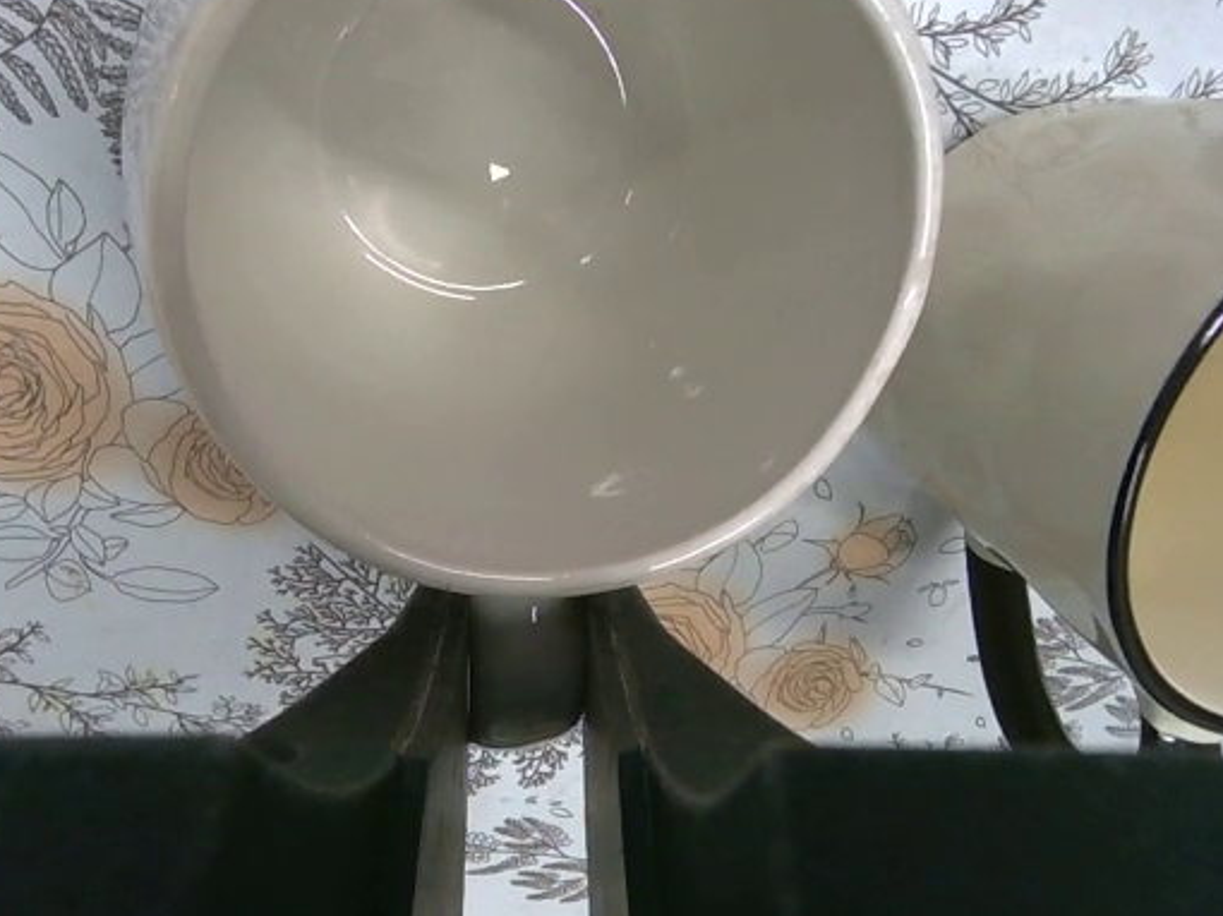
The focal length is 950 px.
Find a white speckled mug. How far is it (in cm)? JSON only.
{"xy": [521, 205], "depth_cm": 14.5}
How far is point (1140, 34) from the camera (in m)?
0.18
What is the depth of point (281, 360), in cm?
10.1
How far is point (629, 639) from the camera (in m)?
0.10
